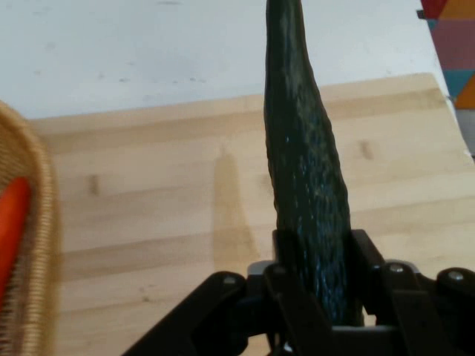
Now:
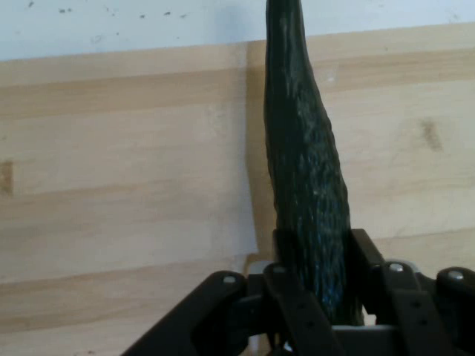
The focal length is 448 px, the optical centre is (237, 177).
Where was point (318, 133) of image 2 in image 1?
moved
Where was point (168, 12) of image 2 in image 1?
[192, 79]
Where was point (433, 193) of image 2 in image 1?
[368, 186]
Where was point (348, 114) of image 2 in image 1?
hidden
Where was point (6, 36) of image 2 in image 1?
[85, 98]
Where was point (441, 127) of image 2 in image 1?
[373, 145]
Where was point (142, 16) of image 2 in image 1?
[175, 82]
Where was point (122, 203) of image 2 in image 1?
[168, 199]
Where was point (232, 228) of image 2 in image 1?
[238, 211]
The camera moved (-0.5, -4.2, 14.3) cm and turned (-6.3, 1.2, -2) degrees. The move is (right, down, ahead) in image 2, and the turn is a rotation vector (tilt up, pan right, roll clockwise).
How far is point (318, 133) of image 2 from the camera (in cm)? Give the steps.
Match in image 1: it moved, so can't triangulate
Depth ≈ 18.0 cm
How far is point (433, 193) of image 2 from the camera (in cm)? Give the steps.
Match in image 1: (368, 186)
Lens distortion: small
Corrected for the turn = (368, 186) rotated by (6.3, -1.2, 2) degrees = (359, 141)
Shift in x = 359 - 433 = -74 px
Pixels from centre = 359 - 237 = 122 px
Depth = (focal length × move right - pixels from centre × move ahead) / shift = (448 × (-0.5) - 122 × 14.3) / (-74) = (-224 - 1744.6) / (-74) = -1968.6 / (-74) = 26.6 cm
